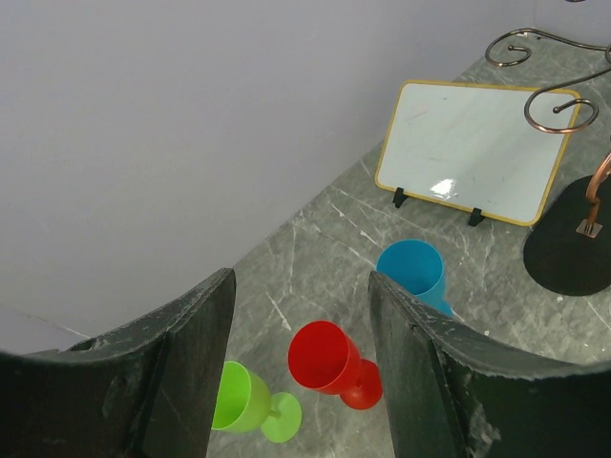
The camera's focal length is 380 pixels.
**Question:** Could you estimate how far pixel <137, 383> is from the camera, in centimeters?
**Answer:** 7.3 centimeters

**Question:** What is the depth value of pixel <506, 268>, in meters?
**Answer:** 0.583 meters

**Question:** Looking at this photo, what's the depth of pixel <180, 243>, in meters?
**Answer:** 0.732 meters

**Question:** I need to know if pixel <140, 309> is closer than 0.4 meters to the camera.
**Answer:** No

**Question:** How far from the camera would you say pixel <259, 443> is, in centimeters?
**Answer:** 59.3 centimeters

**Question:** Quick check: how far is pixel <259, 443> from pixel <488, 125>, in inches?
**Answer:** 25.2 inches

